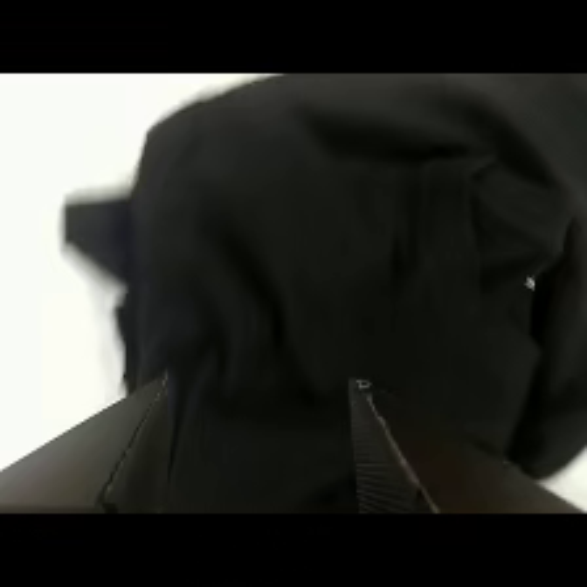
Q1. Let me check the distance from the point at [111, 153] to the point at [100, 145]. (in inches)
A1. approximately 0.3 inches

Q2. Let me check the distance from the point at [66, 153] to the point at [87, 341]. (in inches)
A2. approximately 4.2 inches

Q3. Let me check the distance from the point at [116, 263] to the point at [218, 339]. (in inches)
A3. approximately 3.0 inches

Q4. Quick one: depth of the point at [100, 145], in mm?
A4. approximately 356 millimeters

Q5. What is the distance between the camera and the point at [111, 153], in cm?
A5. approximately 35.6 centimeters

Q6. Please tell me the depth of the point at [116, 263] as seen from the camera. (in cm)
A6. approximately 33.8 centimeters

